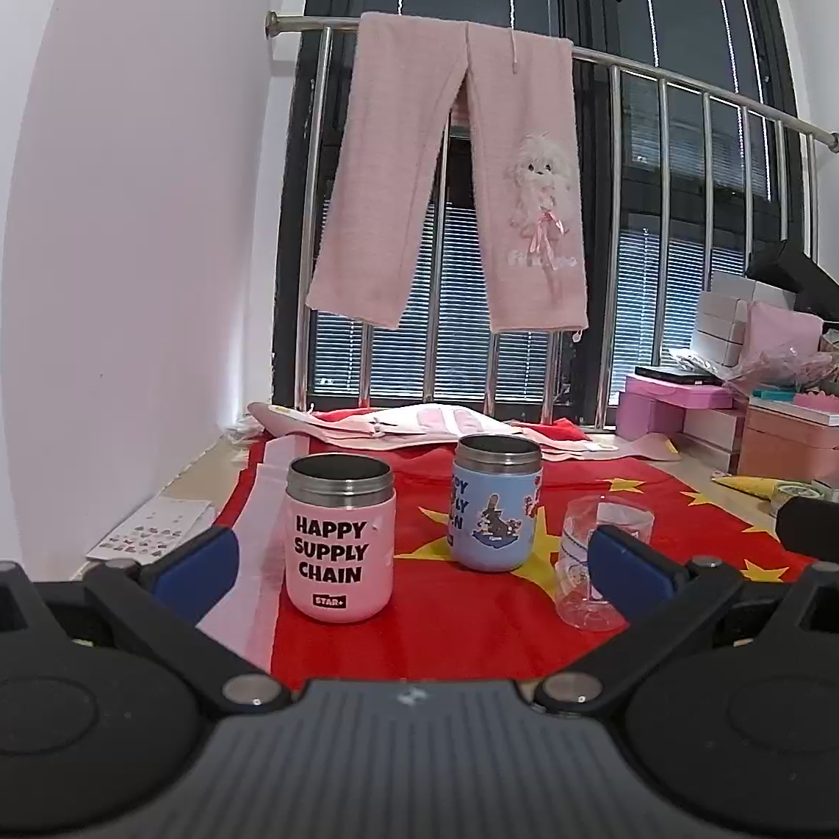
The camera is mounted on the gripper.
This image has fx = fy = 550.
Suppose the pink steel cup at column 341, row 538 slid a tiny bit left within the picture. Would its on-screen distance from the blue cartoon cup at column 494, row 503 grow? yes
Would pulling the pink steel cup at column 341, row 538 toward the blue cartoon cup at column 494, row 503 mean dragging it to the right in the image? yes
